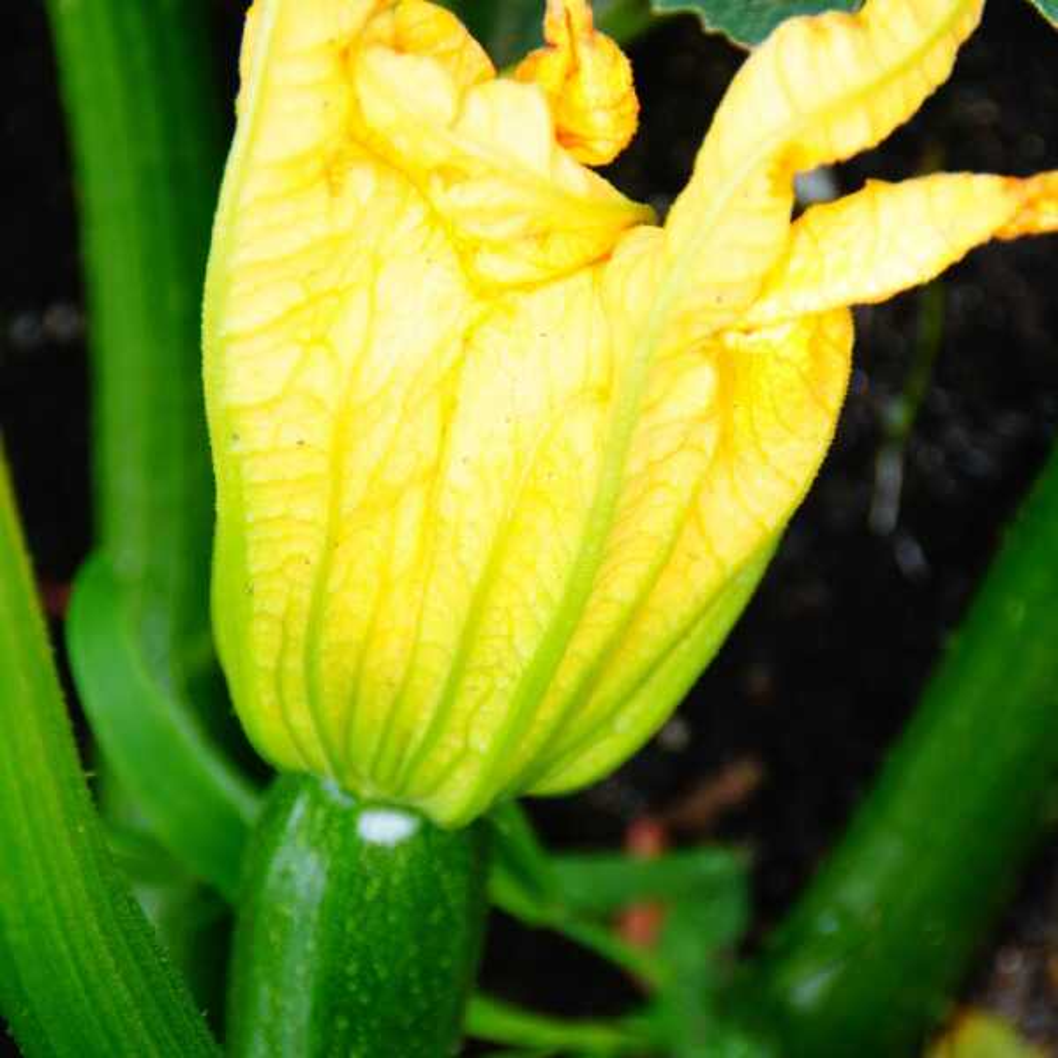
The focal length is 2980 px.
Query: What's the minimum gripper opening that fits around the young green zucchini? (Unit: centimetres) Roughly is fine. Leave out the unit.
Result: 3
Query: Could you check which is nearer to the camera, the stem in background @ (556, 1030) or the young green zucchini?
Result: young green zucchini
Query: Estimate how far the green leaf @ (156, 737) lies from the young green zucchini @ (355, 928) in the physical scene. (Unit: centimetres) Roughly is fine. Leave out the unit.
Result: 7
